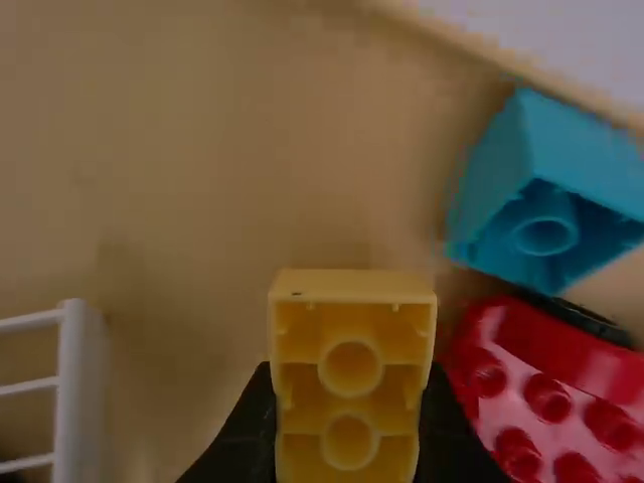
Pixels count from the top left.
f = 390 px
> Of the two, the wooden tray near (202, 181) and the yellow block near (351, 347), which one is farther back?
wooden tray
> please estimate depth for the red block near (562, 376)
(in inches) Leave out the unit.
3.6
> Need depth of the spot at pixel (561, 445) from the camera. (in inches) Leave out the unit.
3.8
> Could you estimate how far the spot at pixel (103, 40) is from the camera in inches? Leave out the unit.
3.6
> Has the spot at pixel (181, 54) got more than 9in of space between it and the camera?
No.
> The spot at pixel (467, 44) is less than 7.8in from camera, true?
Yes.
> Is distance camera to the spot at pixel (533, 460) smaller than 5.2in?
Yes.
